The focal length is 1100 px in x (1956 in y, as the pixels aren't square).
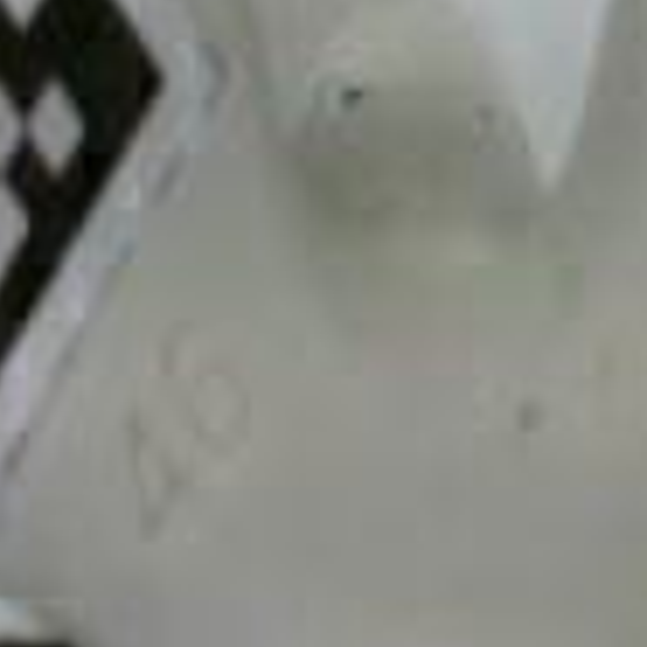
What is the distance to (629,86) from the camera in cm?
6.5

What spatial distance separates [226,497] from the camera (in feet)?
0.230

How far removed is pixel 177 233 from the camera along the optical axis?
67 millimetres

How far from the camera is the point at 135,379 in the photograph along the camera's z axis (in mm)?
69

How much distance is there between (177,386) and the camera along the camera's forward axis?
6.9 cm

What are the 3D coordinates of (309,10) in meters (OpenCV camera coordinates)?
(-0.002, -0.029, 0.178)

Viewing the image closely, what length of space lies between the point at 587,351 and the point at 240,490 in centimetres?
2.2

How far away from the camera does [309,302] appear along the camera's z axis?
68mm

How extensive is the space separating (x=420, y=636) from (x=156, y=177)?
0.077 feet

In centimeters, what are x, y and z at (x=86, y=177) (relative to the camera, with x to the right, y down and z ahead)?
(-1.4, -0.5, 6.7)

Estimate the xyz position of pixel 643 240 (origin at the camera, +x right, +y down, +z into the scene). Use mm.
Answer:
(19, -3, 66)

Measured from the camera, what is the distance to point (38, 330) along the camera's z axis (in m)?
0.068

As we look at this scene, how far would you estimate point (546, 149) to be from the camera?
7.05 inches

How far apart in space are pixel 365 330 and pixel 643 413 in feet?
0.057

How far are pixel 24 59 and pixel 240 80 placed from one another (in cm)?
1.3

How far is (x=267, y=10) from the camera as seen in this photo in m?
0.178
